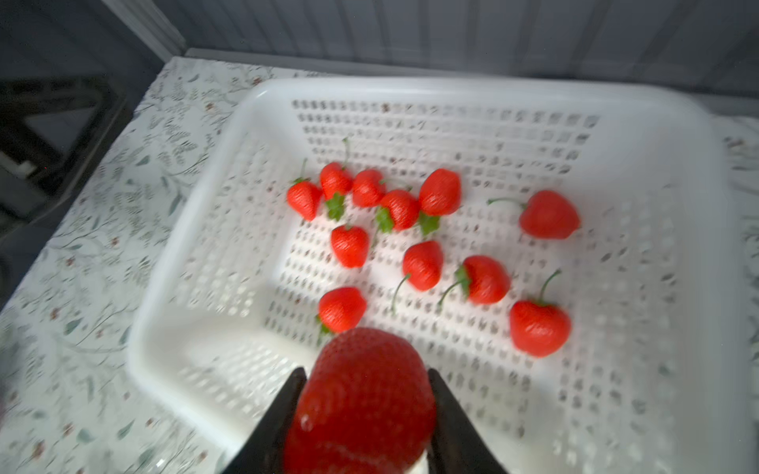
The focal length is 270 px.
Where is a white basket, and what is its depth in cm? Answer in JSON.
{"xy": [230, 283], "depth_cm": 26.3}
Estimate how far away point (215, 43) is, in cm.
51.0
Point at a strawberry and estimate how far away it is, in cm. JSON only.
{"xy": [362, 427], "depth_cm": 6.6}
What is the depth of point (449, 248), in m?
0.263
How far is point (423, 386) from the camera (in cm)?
7.8
